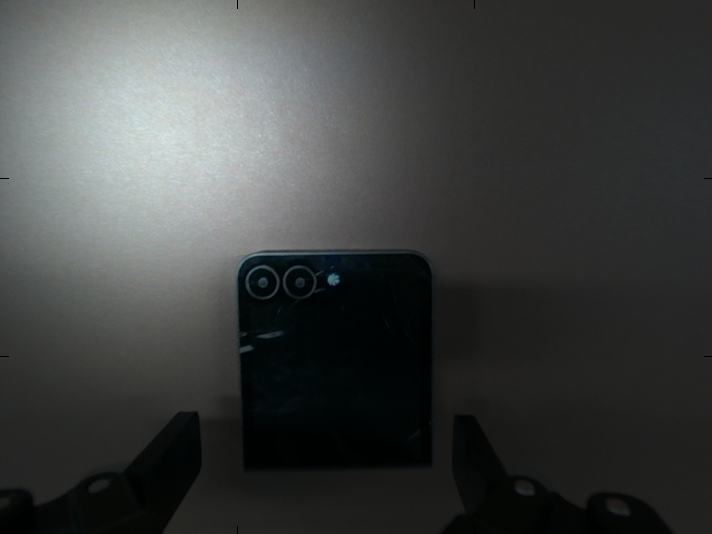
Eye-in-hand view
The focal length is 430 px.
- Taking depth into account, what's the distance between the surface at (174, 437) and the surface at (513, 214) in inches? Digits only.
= 5.6
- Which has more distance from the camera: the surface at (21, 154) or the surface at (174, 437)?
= surface at (21, 154)
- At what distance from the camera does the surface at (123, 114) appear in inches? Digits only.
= 6.3
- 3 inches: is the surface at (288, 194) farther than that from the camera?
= Yes
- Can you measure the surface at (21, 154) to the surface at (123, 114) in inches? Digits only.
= 1.6
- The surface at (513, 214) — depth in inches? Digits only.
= 6.6
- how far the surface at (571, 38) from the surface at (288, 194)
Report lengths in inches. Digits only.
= 4.9
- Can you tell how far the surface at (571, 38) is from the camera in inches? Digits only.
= 6.4
